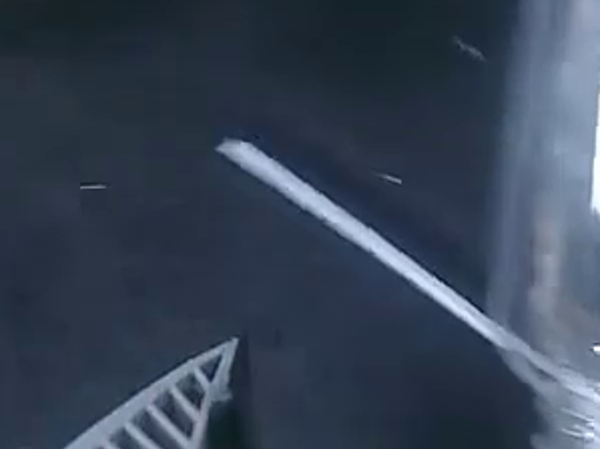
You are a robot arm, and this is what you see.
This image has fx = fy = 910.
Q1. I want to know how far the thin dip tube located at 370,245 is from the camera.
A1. About 0.192 m from the camera.

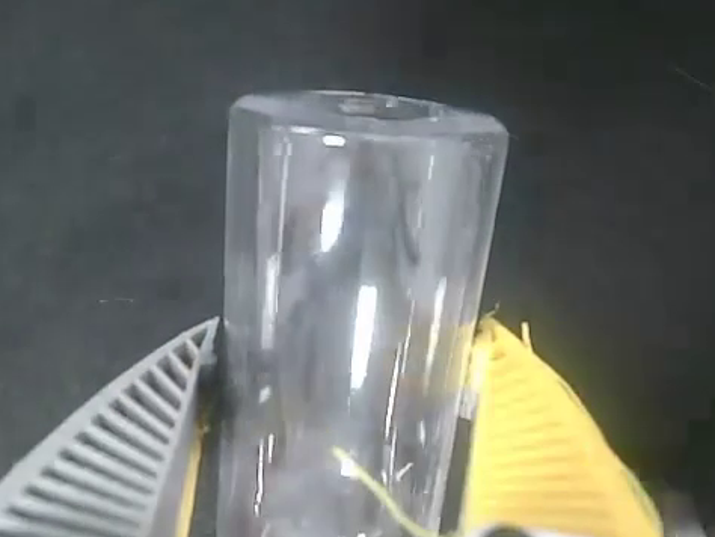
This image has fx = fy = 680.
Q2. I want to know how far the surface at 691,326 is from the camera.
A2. About 0.213 m from the camera.

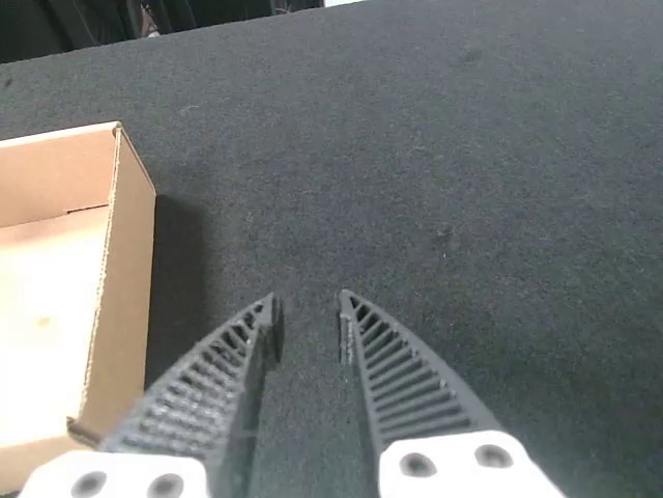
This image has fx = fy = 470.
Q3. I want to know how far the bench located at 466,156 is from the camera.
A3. About 0.274 m from the camera.

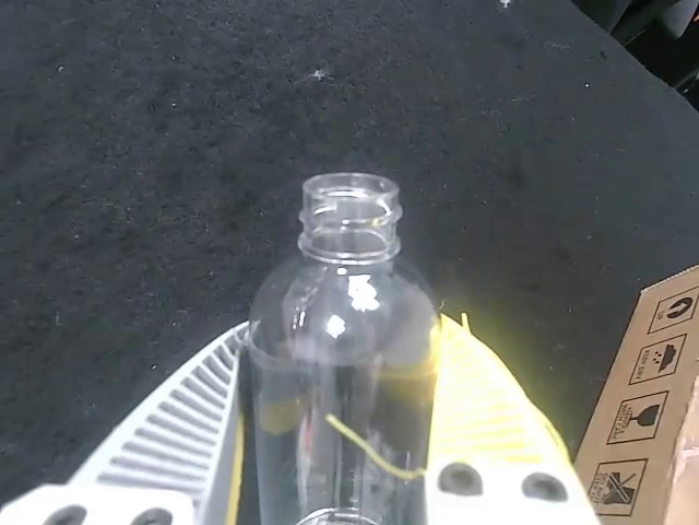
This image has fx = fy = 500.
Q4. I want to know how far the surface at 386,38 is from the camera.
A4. About 0.268 m from the camera.

